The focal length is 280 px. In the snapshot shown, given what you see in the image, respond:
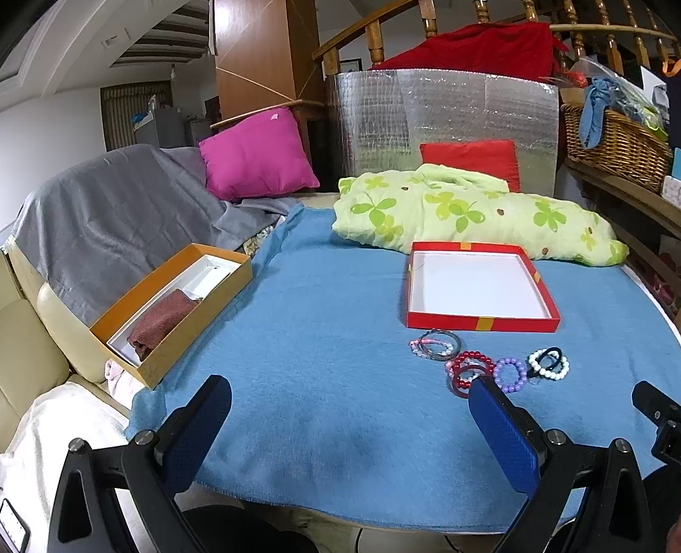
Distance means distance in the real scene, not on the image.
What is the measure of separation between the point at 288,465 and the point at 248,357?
19.0 cm

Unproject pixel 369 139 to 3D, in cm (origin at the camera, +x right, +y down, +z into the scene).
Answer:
(12.5, -61.5, 114.0)

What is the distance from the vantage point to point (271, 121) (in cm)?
89.6

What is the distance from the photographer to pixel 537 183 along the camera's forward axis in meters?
0.947

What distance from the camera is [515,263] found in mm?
543

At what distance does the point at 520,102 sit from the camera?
81.4 centimetres

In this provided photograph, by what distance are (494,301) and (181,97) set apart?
5.618m

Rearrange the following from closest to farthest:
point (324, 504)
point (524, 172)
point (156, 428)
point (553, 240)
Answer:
point (324, 504) → point (156, 428) → point (553, 240) → point (524, 172)

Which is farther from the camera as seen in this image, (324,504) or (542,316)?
(542,316)

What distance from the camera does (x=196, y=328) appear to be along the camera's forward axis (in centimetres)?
47.3

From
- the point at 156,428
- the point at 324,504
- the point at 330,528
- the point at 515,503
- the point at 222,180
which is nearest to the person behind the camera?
the point at 515,503

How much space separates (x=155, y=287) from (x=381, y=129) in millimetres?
1057

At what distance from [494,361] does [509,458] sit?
32.5 cm

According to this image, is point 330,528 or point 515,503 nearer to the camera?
point 515,503

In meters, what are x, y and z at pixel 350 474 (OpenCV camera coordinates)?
(0.011, 0.225, 0.262)

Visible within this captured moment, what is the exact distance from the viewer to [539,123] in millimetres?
818

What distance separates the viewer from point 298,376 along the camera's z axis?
14.76 inches

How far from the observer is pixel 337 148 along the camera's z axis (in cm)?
118.3

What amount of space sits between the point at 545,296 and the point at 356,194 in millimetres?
509

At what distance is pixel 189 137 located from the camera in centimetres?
368.8

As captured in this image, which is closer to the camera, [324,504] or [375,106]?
[324,504]

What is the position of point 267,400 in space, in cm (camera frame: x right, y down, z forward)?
(-10.1, 16.8, 34.6)

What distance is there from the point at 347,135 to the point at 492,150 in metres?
0.627
